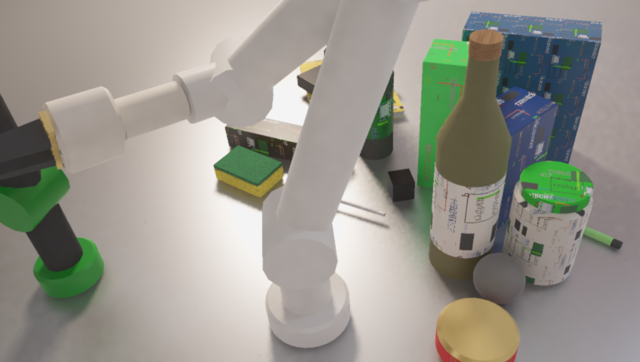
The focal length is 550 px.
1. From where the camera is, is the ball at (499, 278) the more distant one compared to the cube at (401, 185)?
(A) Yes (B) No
(B) No
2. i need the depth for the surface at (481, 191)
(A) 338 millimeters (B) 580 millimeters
(B) 580 millimeters
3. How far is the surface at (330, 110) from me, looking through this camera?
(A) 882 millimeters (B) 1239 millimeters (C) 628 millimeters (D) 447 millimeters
(D) 447 millimeters
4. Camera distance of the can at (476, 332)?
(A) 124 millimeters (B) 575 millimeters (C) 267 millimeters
(B) 575 millimeters
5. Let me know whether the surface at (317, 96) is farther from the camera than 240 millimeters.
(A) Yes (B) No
(A) Yes
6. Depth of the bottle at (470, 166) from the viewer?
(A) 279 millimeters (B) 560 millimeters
(B) 560 millimeters
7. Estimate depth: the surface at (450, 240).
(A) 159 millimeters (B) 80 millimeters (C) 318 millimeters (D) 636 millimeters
(D) 636 millimeters
